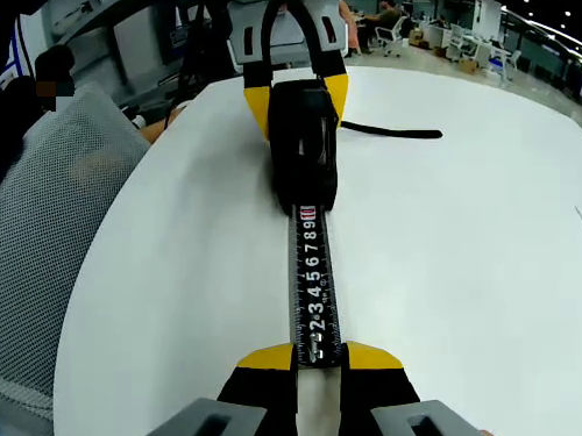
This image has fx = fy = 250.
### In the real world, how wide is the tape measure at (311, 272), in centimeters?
2.4 cm.

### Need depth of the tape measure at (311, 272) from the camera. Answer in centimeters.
14.3 cm.

